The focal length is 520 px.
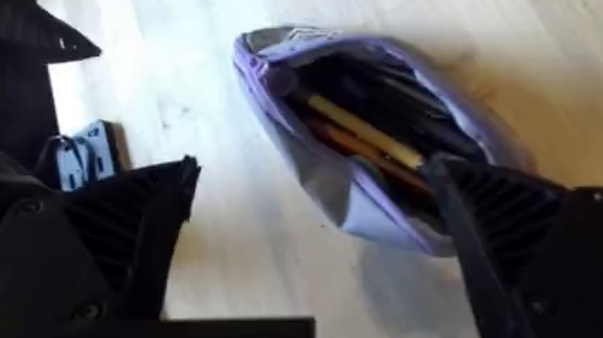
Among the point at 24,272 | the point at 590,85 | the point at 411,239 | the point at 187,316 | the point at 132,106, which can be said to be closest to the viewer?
the point at 24,272

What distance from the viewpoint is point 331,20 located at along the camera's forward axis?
0.411 m

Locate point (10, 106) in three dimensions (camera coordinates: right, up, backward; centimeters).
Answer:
(-32.1, 6.9, -57.3)

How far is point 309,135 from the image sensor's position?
12.49 inches

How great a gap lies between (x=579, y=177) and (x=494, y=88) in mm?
77

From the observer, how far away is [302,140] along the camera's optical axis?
1.027 ft

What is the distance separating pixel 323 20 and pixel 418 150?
0.154m

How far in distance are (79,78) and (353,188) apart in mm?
370

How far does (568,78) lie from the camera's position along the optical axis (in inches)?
12.77

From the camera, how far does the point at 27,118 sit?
0.562 metres

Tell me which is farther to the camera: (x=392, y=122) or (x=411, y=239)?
(x=392, y=122)

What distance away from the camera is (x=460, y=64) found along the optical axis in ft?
1.174

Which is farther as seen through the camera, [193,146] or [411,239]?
[193,146]

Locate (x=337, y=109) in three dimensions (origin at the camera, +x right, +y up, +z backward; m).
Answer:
(0.023, 0.038, -0.329)

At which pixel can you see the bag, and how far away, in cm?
(360, 184), 30.2 cm

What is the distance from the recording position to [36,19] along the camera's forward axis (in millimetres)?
270

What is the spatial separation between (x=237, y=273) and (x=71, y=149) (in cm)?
22.0

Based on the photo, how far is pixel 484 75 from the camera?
13.74 inches
